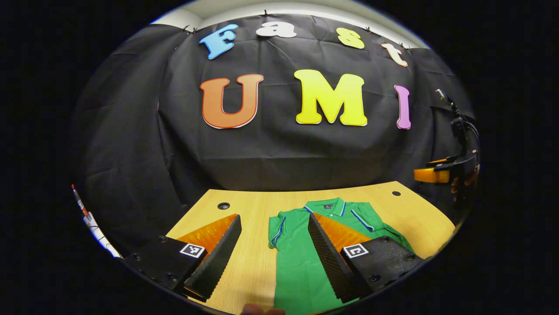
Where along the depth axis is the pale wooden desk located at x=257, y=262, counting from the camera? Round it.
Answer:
The pale wooden desk located at x=257, y=262 sits about 24 centimetres away.
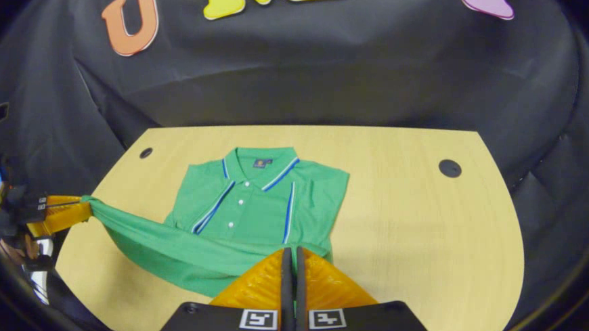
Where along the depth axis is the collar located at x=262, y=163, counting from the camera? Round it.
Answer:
The collar located at x=262, y=163 sits about 48 centimetres away.
